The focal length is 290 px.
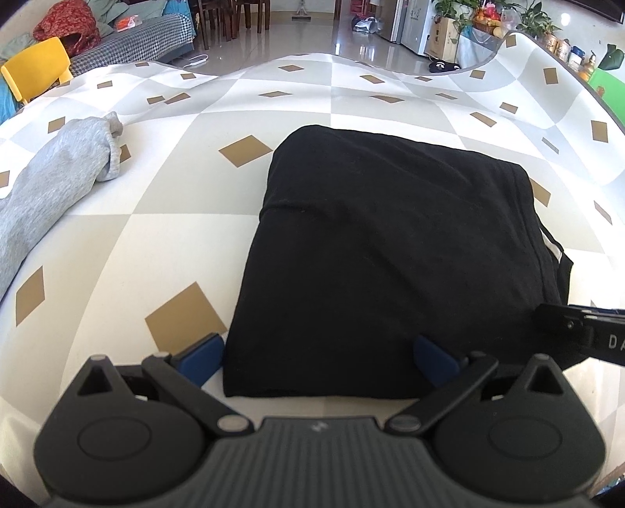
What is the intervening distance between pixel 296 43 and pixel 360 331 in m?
2.534

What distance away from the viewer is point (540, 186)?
28.9 centimetres

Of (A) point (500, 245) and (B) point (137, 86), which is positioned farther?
(B) point (137, 86)

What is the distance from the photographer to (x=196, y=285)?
0.588 ft

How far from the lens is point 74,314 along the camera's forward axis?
15.5 centimetres

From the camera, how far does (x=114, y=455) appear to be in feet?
0.130

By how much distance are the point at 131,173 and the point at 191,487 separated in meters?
0.310

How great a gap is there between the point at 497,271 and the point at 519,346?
2.13 inches

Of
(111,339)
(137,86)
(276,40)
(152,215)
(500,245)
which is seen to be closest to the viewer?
(111,339)

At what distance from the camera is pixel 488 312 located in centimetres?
15.7

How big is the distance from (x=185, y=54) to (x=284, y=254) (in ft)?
7.318

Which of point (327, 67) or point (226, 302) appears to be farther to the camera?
point (327, 67)

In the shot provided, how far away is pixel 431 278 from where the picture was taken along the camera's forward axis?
166 millimetres

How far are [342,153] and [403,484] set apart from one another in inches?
8.42

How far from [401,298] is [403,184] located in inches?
3.63

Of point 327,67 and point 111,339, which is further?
point 327,67

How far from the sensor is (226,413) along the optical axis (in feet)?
0.204

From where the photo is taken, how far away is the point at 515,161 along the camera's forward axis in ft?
1.036

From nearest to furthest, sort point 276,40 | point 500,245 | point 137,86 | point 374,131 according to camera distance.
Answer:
1. point 500,245
2. point 374,131
3. point 137,86
4. point 276,40

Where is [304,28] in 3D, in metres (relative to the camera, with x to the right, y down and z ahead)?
(-0.166, -2.714, 2.439)

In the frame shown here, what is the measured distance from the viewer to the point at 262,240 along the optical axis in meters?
0.177

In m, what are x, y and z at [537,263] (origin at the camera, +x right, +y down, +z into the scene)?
(0.174, -0.005, 0.184)

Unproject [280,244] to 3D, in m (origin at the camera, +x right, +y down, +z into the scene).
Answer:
(-0.023, -0.015, 0.173)
